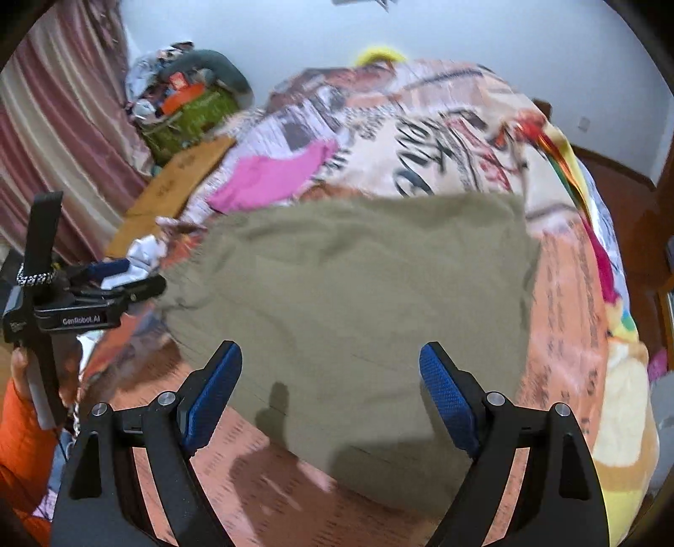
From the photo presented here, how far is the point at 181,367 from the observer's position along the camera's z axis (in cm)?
17.8

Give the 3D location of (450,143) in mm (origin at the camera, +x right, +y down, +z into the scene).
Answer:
(180, -203, 320)

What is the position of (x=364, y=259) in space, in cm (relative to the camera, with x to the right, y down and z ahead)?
(3.0, -1.7, 22.8)

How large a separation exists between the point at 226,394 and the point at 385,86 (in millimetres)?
712

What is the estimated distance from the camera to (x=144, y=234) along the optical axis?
57.6cm

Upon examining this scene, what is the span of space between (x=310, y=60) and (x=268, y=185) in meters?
1.261

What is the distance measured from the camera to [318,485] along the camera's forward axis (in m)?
0.114

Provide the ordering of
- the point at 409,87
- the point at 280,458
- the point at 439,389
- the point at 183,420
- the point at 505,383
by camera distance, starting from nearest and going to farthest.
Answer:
the point at 183,420 < the point at 439,389 < the point at 280,458 < the point at 505,383 < the point at 409,87

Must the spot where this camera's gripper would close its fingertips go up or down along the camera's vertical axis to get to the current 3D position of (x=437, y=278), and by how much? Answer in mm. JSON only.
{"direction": "up", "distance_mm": 37}

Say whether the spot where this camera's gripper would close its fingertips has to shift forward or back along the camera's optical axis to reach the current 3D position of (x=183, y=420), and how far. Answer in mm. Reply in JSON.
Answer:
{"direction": "back", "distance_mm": 69}

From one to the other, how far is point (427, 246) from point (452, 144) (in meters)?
0.205

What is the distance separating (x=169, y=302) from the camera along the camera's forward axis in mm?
226

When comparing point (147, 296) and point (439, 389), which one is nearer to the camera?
point (439, 389)

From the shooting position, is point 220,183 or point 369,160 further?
point 220,183

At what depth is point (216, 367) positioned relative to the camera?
0.284ft

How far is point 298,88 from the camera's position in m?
0.602

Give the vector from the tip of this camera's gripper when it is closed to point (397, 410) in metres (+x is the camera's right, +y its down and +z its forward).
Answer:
(0.041, 0.045, 0.015)

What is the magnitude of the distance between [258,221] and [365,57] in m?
1.387

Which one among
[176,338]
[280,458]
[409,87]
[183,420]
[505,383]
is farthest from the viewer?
[409,87]

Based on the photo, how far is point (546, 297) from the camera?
0.664 feet

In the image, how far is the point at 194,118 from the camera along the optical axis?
116.0 cm

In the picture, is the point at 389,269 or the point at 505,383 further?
the point at 389,269

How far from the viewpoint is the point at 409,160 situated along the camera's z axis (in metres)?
0.310

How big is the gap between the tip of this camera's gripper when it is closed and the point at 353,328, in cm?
6.1

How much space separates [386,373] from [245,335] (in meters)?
0.103

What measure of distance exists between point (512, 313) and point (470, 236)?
0.097 metres

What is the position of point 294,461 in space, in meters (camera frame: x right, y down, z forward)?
(-0.020, 0.107, 0.125)
